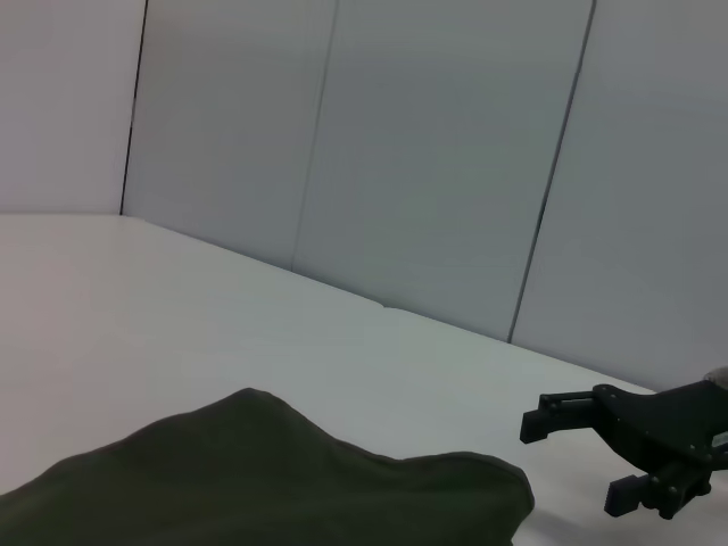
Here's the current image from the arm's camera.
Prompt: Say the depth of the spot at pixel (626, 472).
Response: Approximately 566 millimetres

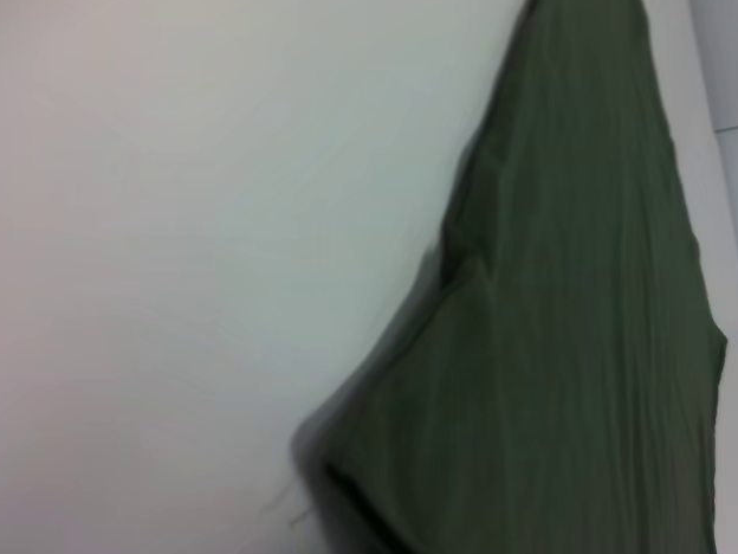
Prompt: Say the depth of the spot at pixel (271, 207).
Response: Approximately 170 millimetres

